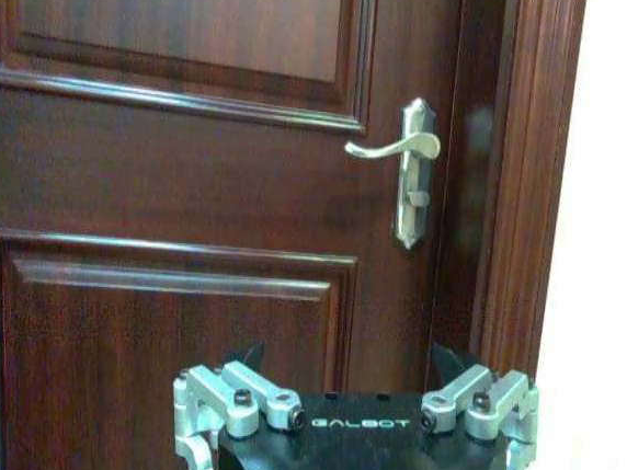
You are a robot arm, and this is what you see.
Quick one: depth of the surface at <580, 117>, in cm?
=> Roughly 37.9 centimeters.
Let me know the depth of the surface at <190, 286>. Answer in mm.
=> 444 millimeters, roughly.
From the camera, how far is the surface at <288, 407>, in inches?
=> It's about 4.9 inches away.
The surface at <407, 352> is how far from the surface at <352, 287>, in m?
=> It comes to 0.106 meters.
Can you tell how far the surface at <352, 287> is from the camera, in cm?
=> Approximately 46.6 centimeters.
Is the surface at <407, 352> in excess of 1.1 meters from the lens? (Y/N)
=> N
